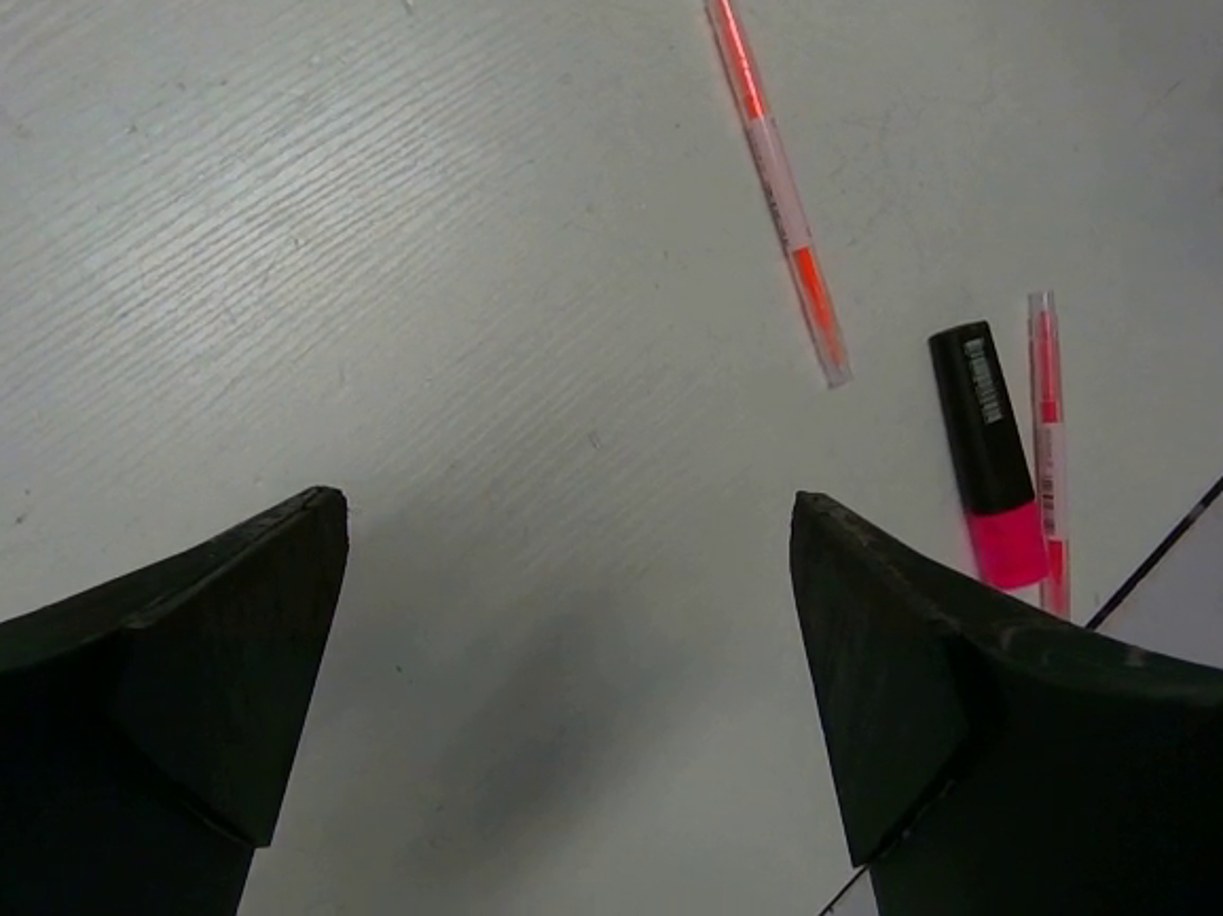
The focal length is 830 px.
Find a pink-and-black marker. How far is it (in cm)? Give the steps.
Pixel: (1001, 508)
Endpoints: (956, 464), (1022, 449)
Size in the image = √((1022 − 956)² + (464 − 449)²) = 68 px
Physical size ≈ 2.5 cm
Distance = focal length × physical size ÷ size in the image = 830 × 2.5 ÷ 68 = 30.5 cm
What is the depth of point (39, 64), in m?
0.231
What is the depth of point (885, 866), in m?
0.100
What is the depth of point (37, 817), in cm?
6.9
